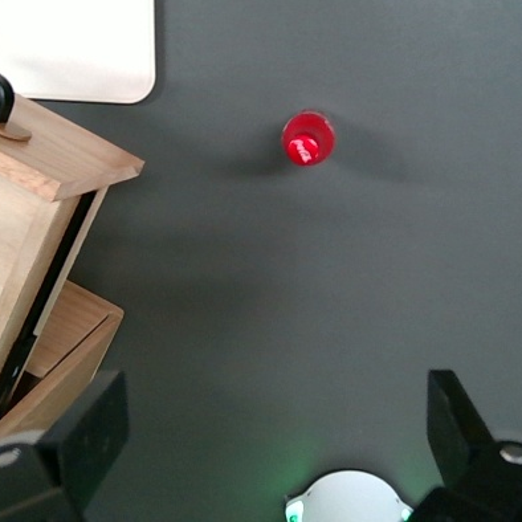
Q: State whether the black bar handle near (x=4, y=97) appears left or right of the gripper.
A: left
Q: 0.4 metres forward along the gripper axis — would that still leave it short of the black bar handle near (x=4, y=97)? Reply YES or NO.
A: NO
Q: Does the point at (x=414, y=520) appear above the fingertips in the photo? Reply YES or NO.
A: NO
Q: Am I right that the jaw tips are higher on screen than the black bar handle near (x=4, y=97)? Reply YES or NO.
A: NO
